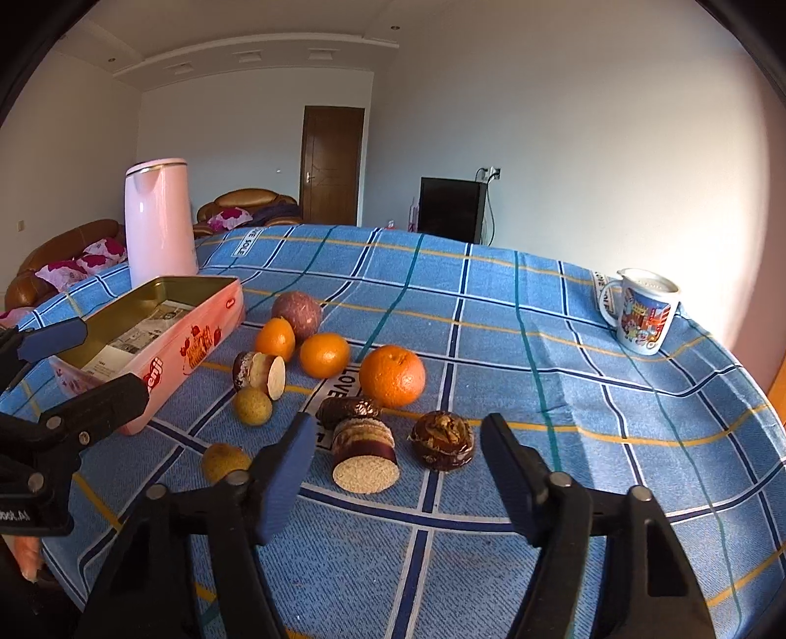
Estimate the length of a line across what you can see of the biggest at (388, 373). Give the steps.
True span ≈ 4.6 cm
Edge pixels: (366, 356), (419, 397)
Apparent span = √((419 − 366)² + (397 − 356)²) = 67 px
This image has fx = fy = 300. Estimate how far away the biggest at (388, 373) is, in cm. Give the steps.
Depth = focal length × true span / apparent span = 300 × 4.6 / 67 = 20.6 cm
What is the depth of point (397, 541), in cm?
12.2
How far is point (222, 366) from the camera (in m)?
0.229
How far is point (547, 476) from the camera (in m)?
0.071
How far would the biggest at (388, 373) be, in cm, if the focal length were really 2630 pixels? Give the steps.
Depth = focal length × true span / apparent span = 2630 × 4.6 / 67 = 180.6 cm
